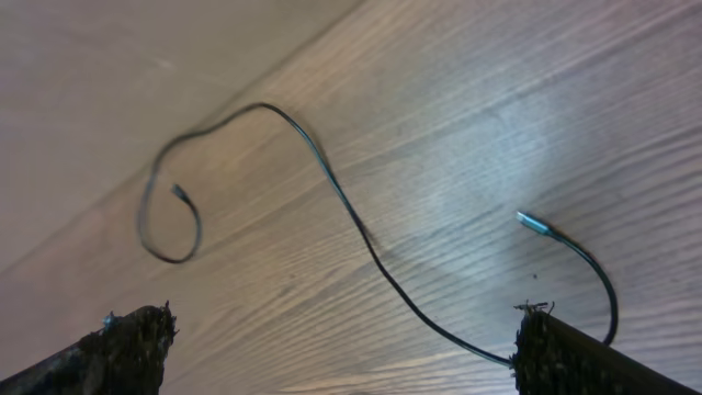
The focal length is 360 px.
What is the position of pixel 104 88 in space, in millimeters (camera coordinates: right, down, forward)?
(-252, -111, 366)

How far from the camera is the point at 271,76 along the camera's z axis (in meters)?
0.45

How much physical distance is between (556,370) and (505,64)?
0.31 m

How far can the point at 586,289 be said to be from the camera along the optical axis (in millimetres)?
306

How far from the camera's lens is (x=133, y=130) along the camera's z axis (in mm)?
459

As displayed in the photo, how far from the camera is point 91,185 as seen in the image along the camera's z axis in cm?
56.3

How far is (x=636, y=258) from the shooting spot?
0.29 meters

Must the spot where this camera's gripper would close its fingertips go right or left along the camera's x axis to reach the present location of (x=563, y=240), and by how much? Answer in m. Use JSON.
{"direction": "right", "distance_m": 0.187}

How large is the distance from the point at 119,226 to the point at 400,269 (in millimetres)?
500

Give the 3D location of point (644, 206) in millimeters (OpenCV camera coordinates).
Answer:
(240, 9, 285)

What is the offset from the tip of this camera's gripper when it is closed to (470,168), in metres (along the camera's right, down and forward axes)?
(0.119, -0.061, 0.250)

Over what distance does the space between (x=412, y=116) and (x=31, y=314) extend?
2.960 ft

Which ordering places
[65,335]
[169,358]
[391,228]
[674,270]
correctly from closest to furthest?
[674,270], [391,228], [169,358], [65,335]

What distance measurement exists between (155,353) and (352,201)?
12.65 inches

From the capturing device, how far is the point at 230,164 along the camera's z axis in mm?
482

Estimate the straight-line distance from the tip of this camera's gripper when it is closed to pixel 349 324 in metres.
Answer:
0.34

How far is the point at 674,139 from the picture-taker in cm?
27.6

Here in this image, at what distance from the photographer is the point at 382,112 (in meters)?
0.38

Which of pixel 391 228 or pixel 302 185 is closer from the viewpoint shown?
pixel 391 228

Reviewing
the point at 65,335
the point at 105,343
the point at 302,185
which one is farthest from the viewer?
the point at 65,335

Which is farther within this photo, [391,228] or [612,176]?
[391,228]

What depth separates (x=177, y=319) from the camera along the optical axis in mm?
544

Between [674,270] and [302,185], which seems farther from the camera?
[302,185]

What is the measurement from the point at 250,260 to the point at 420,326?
234 millimetres

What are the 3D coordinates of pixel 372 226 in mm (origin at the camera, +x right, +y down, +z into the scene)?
(27, 34, 393)

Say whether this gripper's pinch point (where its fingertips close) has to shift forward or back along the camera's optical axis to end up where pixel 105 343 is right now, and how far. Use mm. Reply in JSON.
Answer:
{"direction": "back", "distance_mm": 25}

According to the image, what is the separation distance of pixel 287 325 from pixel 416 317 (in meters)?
0.17
